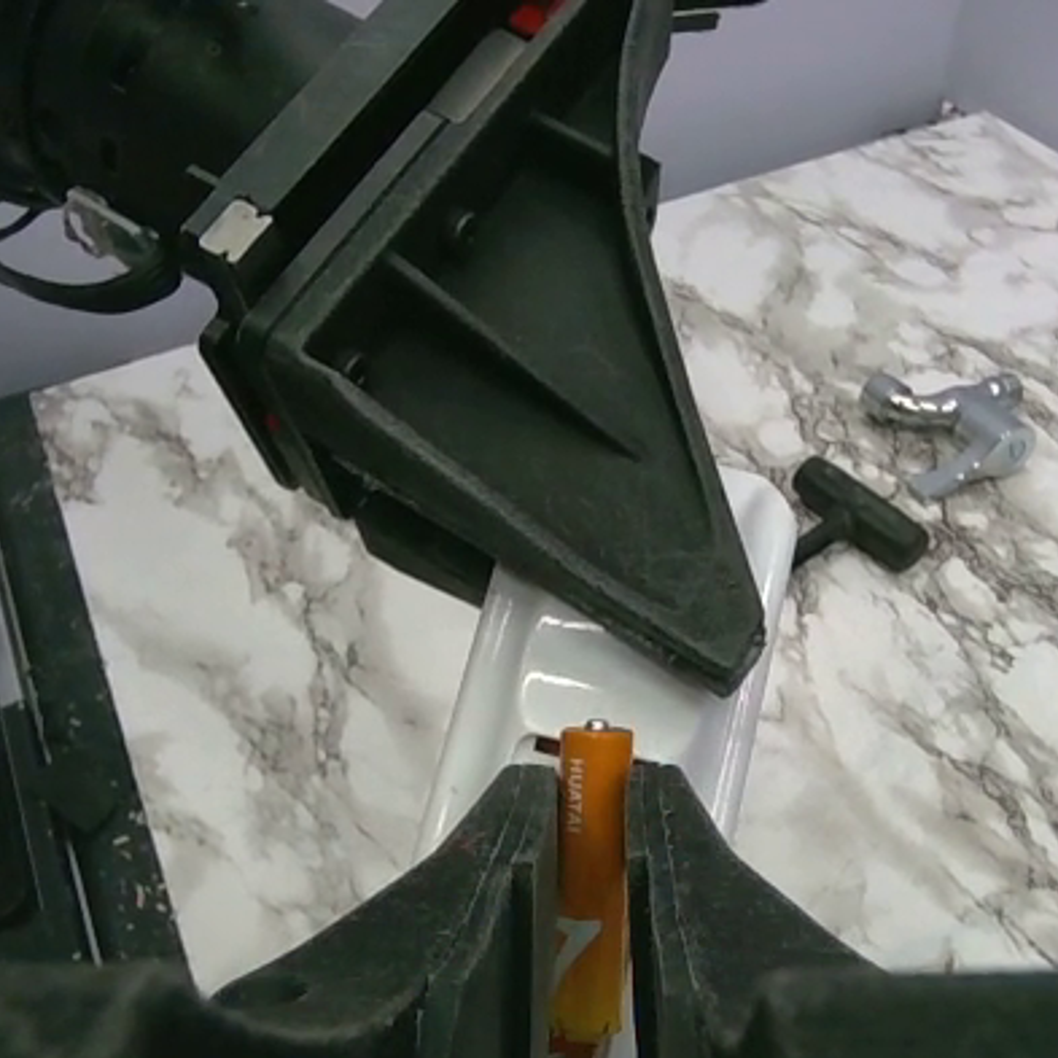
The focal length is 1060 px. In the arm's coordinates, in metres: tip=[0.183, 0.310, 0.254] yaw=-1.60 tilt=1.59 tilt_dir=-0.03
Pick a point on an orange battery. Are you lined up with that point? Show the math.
Orange battery: at (596, 755)
Where the gripper would land if it went straight down: (594, 791)
Gap right in the image ≈ 0.000 m
Gap up in the image ≈ 0.002 m
Image right, in the arm's axes = (cos(yaw), sin(yaw)) = (cos(-1.60), sin(-1.60)) = (-0.029, -1.000)
Image up, in the arm's axes = (-sin(yaw), cos(yaw)) = (1.000, -0.029)
Move = gap right × image right + gap up × image up = 0.000 × (-0.029, -1.000) + 0.002 × (1.000, -0.029) = (0.002, 0.000) m
New position = tip + move = (0.183, 0.310) + (0.002, 0.000) = (0.185, 0.310) m
Length of the move = √(0.002² + 0.000²) = 0.002 m
Lined up (within 0.02 m)? 0.002 < 0.02, so yes
